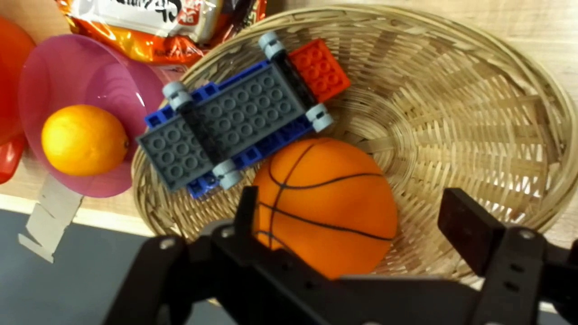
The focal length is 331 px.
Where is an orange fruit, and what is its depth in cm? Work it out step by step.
Position in the image: (83, 139)
Opposite edges: (84, 105), (84, 176)
Span in the image = 176 − 105 = 71 px
Real span ≈ 5.4 cm
Depth = focal length × real span / span in the image = 331 × 5.4 / 71 = 25.2 cm
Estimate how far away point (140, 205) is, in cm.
21.3
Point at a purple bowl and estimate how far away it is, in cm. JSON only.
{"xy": [98, 59], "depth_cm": 25.6}
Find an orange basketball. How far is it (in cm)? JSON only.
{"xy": [329, 198], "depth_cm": 16.1}
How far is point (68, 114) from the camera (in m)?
0.243
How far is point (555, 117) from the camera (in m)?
0.137
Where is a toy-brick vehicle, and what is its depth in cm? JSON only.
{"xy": [235, 117], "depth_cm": 16.9}
